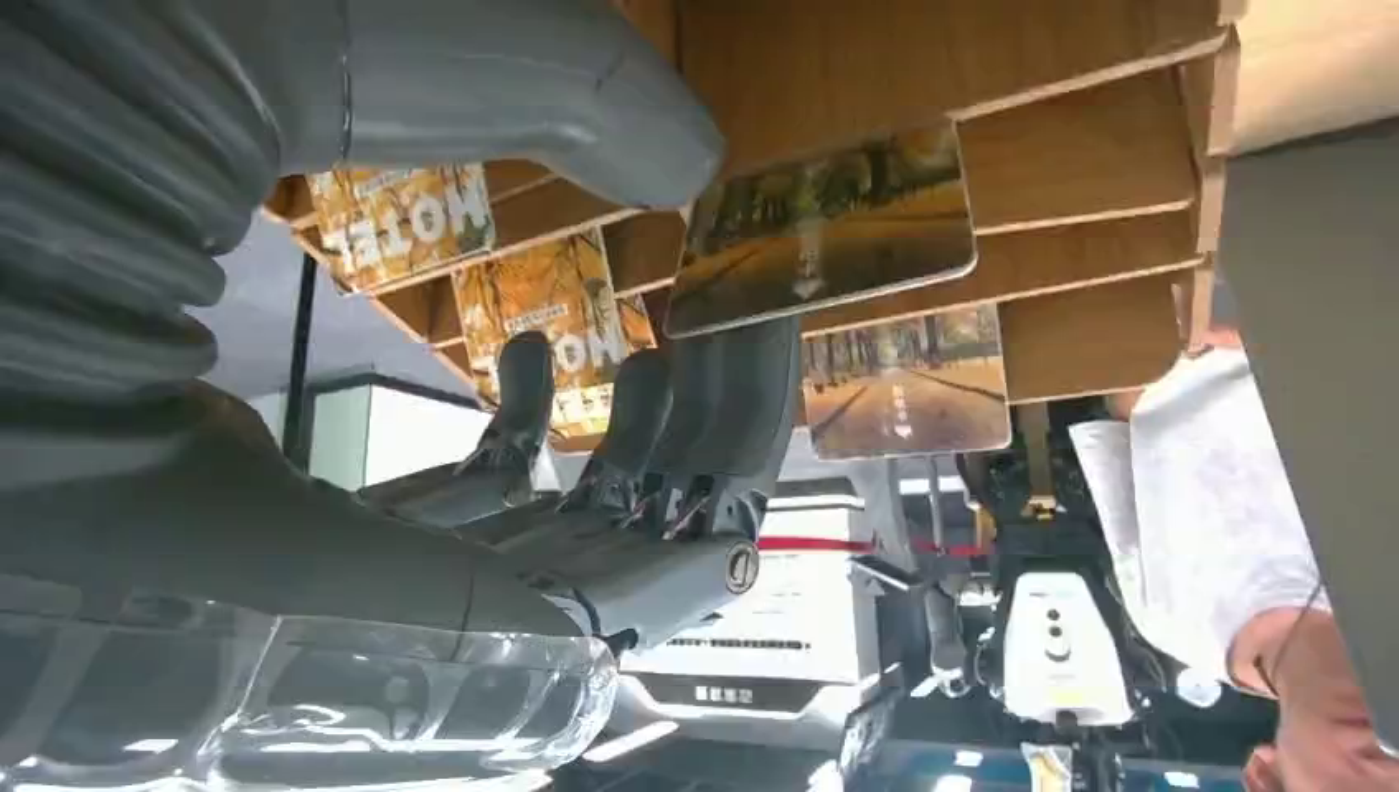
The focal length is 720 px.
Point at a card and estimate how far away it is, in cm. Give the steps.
Pixel: (837, 230)
Endpoints: (682, 262), (965, 197)
Span in pixels = sqrt((965 - 682)^2 + (262 - 197)^2) = 290 px
Actual span ≈ 5.7 cm
Depth = focal length * actual span / span in pixels = 720 * 5.7 / 290 = 14.2 cm
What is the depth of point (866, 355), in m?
0.196
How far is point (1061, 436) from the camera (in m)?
2.004
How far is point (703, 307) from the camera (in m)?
0.144
